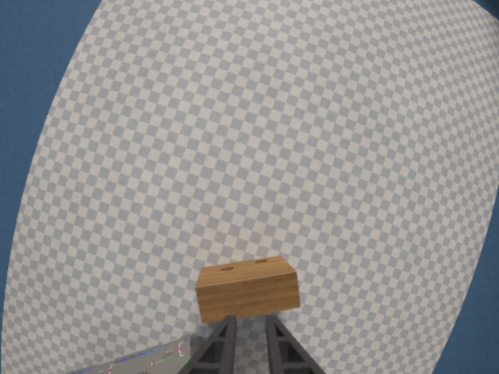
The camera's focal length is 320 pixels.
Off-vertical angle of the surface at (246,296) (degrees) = 90
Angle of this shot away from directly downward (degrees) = 5
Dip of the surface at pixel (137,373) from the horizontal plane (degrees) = 58
